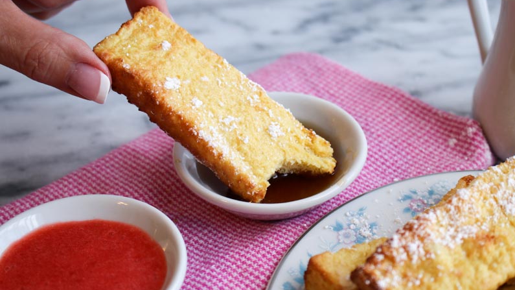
Q: 7 cm wide hole, the golden brown crust located at (x=208, y=106) pass or not
(Y/N)
A: Y
Q: please estimate depth for the golden brown crust located at (x=208, y=106)
A: I'd say 34.5 cm.
